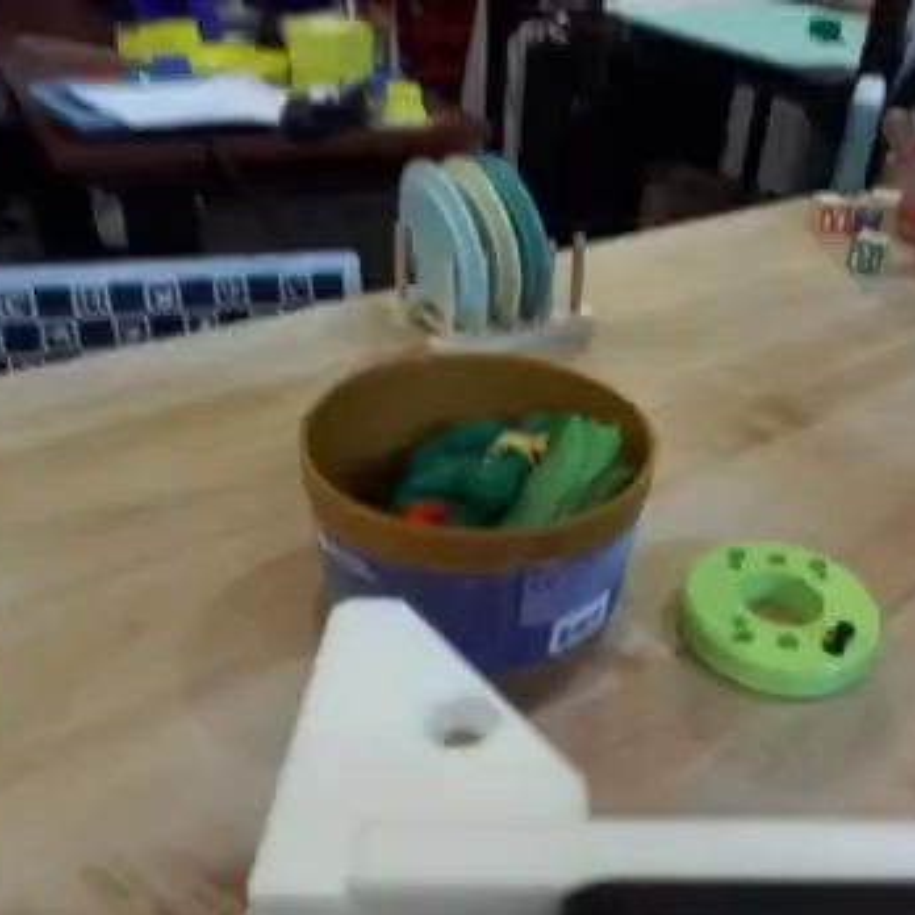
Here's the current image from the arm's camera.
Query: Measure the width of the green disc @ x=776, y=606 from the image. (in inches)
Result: 3.3
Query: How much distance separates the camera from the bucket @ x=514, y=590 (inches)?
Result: 12.5
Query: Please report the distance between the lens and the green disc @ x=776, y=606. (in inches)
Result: 17.4
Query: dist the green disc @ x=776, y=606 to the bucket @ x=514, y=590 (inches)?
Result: 6.6
